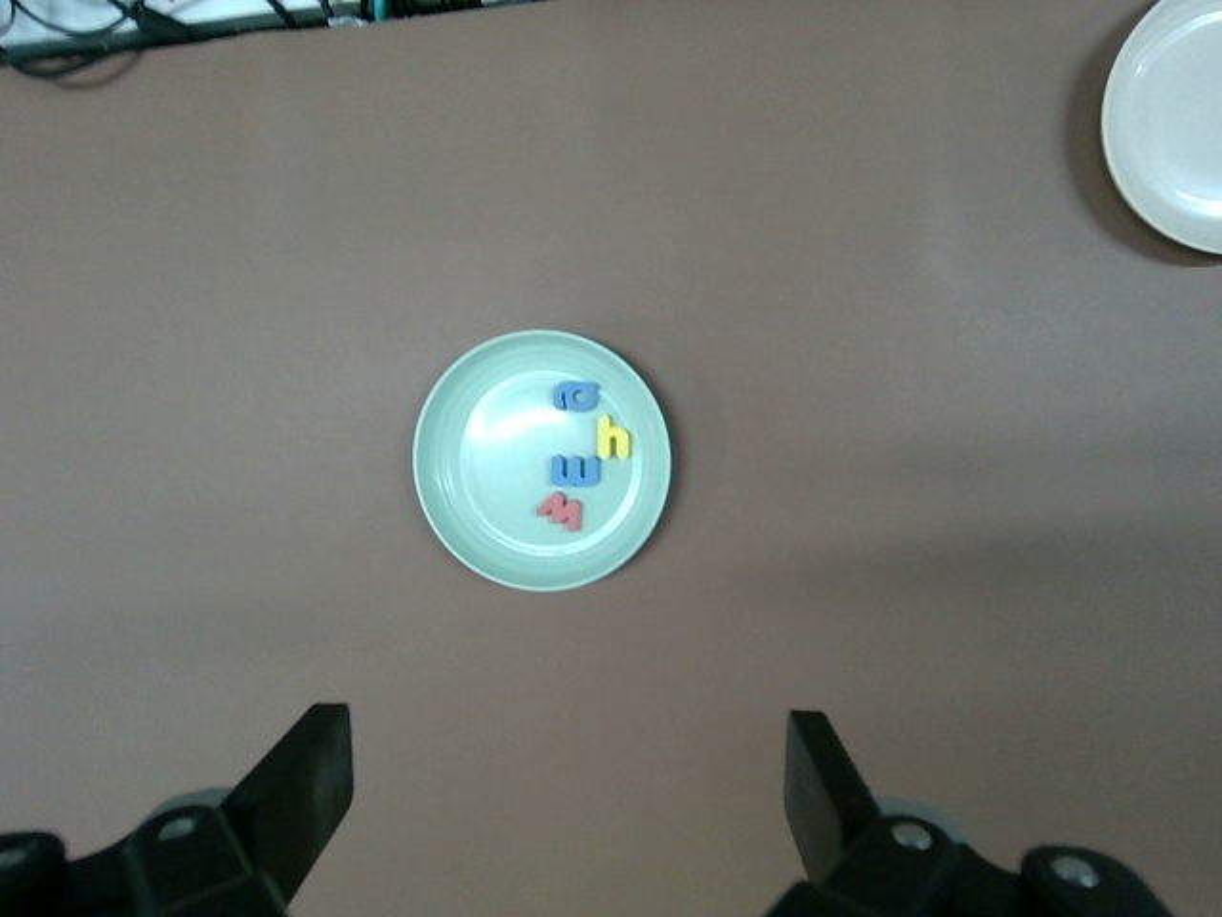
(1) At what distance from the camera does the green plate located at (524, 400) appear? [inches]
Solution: Close to 23.1 in.
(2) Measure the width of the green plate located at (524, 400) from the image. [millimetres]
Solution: 198 mm
